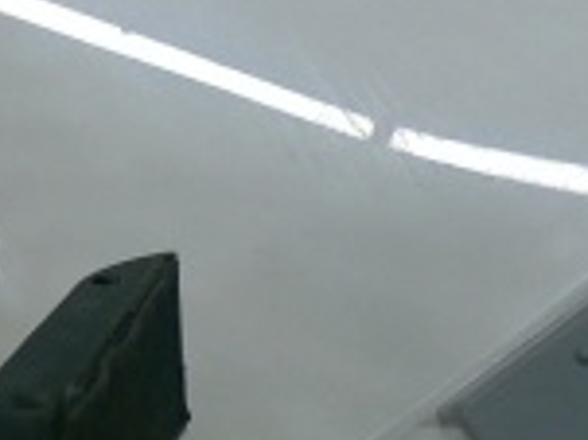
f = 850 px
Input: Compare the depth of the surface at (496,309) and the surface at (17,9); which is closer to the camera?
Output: surface at (496,309)
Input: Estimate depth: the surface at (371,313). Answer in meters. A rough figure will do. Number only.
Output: 0.16
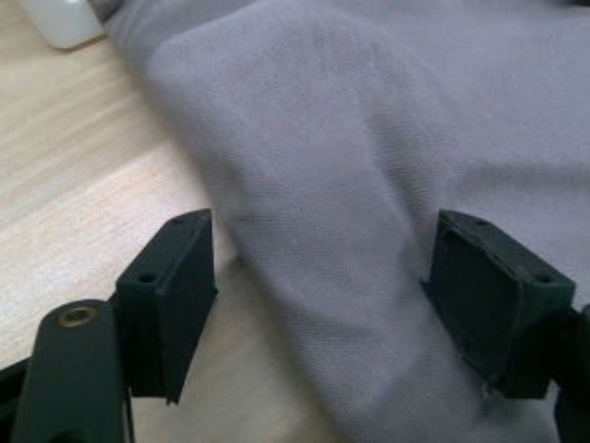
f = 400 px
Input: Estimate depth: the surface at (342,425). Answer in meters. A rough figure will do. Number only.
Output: 0.08
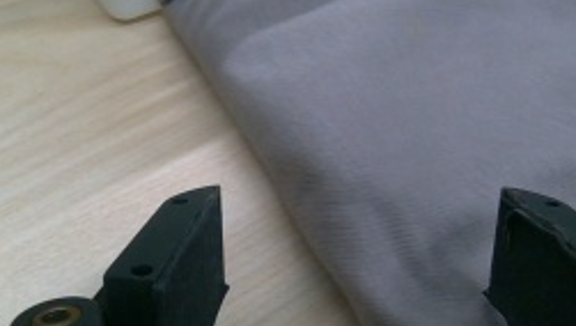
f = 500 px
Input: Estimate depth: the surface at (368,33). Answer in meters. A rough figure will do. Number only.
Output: 0.14
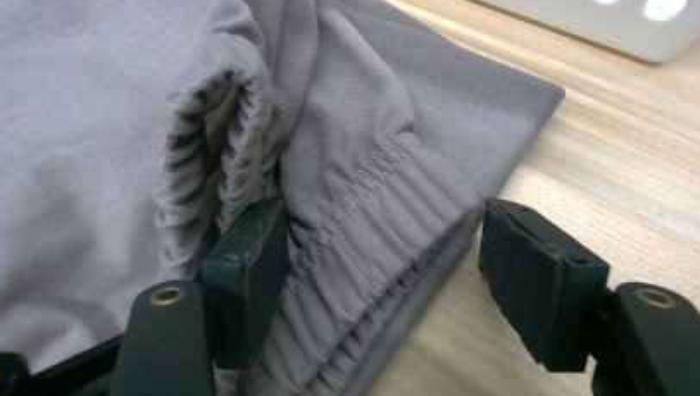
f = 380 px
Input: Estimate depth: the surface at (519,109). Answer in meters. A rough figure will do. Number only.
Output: 0.10
